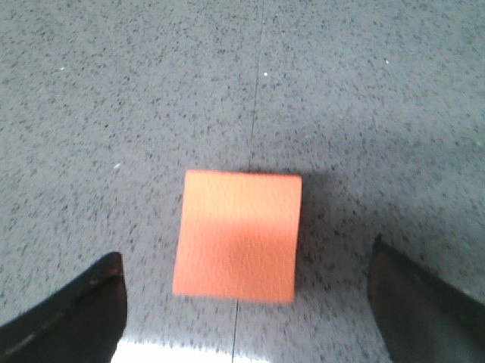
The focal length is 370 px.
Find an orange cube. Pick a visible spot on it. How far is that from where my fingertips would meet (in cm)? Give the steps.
Where the fingertips would meet: at (249, 274), depth ≈ 11.7 cm
Orange cube: at (236, 252), depth ≈ 18.2 cm
Ahead = object depth − fingertip depth = 18.2 − 11.7 = 6.5 cm
Right of the fingertips ≈ -0.5 cm
Down from the fingertips ≈ 0.7 cm
Total distance = √(ahead² + right² + down²) = √(6.5² + (-0.5)² + 0.7²) = 6.6 cm
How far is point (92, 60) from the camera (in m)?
0.29
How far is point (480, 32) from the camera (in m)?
0.26
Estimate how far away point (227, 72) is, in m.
0.28
